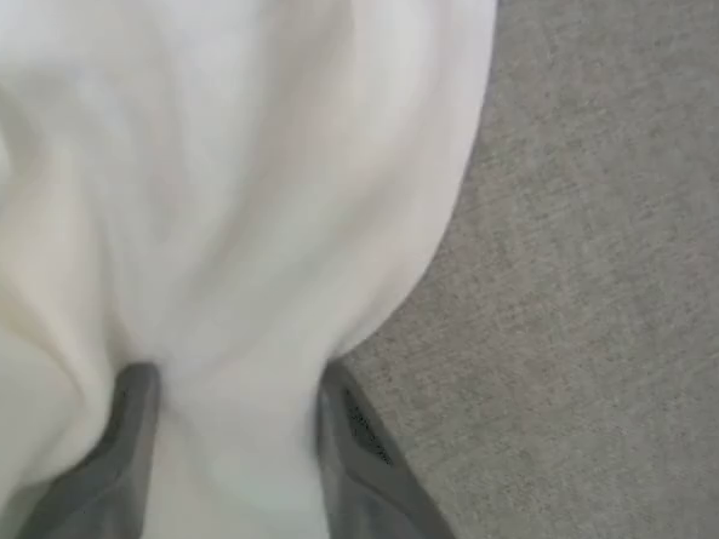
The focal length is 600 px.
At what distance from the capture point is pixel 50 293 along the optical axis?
0.259 feet

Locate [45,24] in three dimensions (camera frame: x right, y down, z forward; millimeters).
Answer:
(-43, -34, 76)

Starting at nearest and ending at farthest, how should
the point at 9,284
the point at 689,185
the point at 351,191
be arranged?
the point at 9,284 < the point at 351,191 < the point at 689,185

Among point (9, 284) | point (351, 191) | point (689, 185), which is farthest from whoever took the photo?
point (689, 185)

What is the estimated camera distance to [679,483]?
13.7cm

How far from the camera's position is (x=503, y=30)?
0.381ft

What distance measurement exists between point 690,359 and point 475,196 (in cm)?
6.0

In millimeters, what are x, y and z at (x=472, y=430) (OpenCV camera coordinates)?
(21, 31, 116)

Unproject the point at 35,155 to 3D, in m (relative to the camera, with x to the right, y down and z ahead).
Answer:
(-0.046, -0.016, 0.079)

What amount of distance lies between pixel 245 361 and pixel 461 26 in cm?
7.2

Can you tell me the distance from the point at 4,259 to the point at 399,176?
0.215 feet

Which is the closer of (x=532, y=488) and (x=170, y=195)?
(x=170, y=195)

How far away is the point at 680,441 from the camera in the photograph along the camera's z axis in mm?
136

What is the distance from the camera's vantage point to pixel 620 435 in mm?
130

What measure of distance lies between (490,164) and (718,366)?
0.07m

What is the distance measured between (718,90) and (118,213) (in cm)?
12.0

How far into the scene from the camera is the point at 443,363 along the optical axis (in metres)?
0.11

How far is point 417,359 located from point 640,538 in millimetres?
67

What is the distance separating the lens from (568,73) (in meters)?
0.12

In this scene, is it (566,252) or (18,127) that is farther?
(566,252)

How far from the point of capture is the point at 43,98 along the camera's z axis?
0.08 m

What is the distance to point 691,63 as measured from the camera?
0.13 m

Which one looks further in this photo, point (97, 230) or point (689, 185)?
point (689, 185)
